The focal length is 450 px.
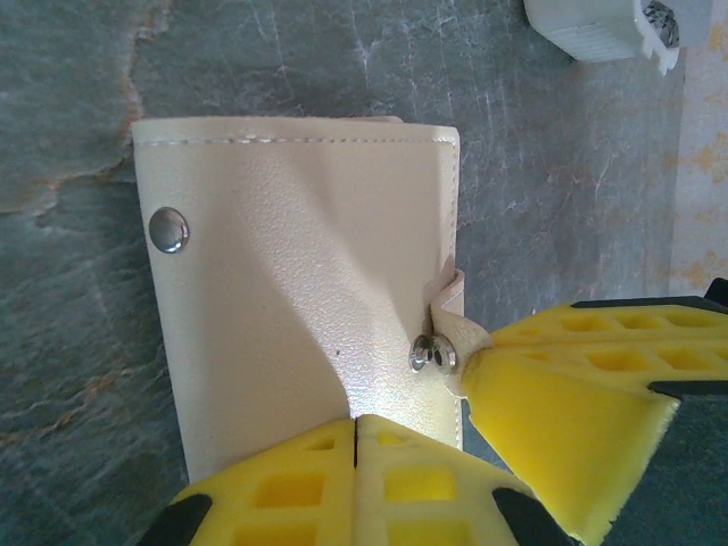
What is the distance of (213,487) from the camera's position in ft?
0.212

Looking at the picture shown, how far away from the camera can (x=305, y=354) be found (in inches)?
3.16

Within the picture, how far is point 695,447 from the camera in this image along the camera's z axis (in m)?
0.076

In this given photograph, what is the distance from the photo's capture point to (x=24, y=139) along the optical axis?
0.203ft

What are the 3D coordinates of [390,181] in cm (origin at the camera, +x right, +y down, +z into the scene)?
(0.7, -1.9, 9.0)

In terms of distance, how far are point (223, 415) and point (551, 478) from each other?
64mm

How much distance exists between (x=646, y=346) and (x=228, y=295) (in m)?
0.087

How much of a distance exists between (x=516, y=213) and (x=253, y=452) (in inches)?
5.92

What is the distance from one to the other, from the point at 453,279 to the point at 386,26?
0.225 feet

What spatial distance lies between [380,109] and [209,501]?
97 mm

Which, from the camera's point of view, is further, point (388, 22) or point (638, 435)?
point (388, 22)

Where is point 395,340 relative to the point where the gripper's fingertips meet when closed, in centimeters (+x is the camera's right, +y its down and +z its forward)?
(0.7, -2.0, 0.4)

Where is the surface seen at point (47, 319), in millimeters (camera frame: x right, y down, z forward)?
(-46, 7, 66)

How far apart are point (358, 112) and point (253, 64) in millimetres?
32

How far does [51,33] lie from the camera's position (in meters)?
0.063

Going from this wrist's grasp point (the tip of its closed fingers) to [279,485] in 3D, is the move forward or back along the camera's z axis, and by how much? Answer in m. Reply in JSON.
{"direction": "back", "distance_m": 0.022}

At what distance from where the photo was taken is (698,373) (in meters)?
0.084

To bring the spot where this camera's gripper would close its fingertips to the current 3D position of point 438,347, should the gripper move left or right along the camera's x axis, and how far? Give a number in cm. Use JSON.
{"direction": "right", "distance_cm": 1.7}

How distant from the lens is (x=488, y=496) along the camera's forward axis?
0.198 ft

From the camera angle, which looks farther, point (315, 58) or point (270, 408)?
point (315, 58)

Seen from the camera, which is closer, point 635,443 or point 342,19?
point 635,443

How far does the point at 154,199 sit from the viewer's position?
0.215 feet

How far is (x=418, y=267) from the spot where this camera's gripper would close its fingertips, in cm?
3.9

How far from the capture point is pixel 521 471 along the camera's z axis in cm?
9.2

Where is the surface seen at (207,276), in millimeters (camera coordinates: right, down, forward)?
(-23, 0, 68)
